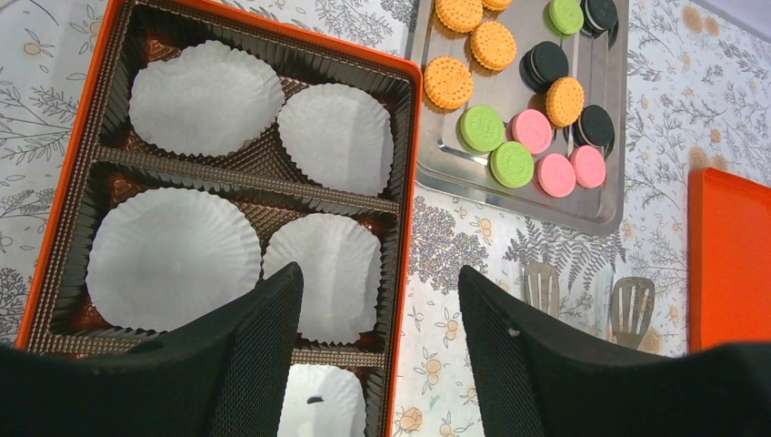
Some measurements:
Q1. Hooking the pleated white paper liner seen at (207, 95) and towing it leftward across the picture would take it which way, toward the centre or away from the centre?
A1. away from the centre

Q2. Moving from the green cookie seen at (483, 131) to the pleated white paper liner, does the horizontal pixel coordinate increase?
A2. no

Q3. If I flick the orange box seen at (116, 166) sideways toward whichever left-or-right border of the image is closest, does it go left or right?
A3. left

